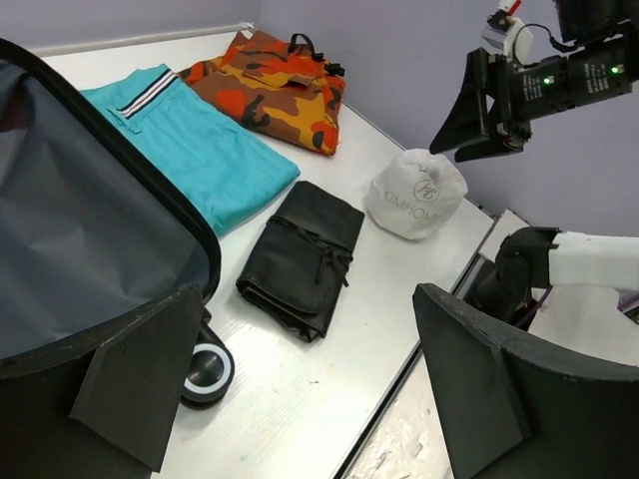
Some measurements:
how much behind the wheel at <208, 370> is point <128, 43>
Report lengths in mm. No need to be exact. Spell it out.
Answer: Three hundred fifty-nine millimetres.
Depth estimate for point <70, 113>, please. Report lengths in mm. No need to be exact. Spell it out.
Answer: Four hundred fifteen millimetres.
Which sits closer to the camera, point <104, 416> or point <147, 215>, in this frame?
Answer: Point <104, 416>.
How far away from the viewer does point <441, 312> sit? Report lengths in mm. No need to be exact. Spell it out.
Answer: One hundred sixteen millimetres.
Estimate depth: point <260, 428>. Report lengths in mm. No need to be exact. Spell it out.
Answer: Three hundred eighty-four millimetres.
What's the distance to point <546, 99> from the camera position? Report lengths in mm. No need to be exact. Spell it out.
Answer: Four hundred eighteen millimetres.
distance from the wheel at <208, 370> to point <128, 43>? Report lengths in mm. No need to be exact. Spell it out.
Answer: Six hundred fifty-seven millimetres.
